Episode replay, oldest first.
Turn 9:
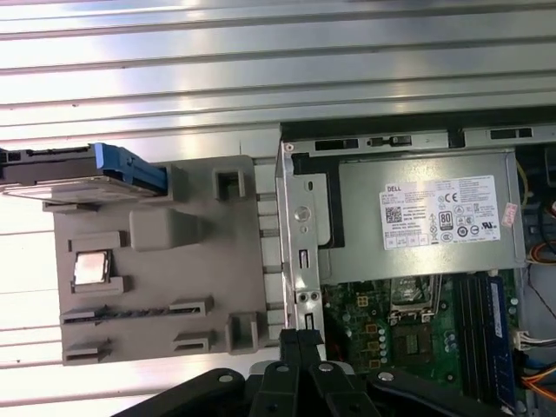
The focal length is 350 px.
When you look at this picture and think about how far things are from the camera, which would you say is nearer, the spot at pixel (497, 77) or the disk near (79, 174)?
It's the disk near (79, 174).
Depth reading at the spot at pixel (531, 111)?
Approximately 21 centimetres.
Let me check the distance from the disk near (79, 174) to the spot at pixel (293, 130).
14 centimetres
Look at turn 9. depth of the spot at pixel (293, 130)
It's 21 centimetres away.
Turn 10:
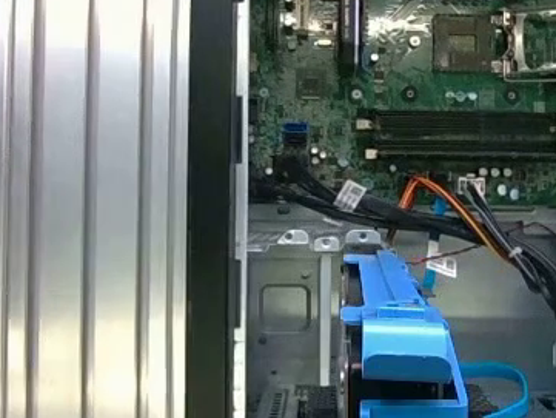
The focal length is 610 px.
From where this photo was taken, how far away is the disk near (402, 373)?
It's about 11 centimetres away.
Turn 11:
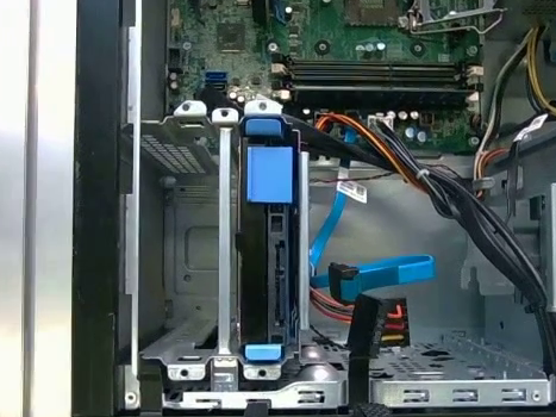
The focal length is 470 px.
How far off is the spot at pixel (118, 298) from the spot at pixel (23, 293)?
Best guess: 22 centimetres.
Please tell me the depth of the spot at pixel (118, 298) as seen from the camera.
Maybe 20 centimetres.
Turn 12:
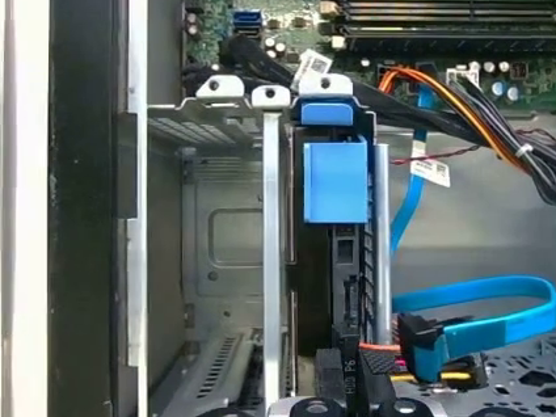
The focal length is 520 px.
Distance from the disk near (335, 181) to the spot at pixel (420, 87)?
approx 13 centimetres
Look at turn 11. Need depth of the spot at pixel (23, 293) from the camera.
37 centimetres from the camera.
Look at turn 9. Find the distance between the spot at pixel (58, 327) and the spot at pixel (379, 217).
~36 centimetres
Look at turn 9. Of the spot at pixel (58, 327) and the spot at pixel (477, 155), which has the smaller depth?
The spot at pixel (477, 155), I think.
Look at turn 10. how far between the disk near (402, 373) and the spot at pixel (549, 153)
Roughly 36 centimetres.
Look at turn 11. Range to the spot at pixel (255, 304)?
It's about 22 centimetres away.
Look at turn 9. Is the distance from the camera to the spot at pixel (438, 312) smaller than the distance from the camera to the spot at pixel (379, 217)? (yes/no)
no
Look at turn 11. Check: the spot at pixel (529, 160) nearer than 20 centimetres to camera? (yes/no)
no
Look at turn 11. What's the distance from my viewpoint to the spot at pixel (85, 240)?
Roughly 20 centimetres from the viewpoint.
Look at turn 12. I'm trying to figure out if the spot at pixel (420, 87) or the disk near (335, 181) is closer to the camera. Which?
The disk near (335, 181).
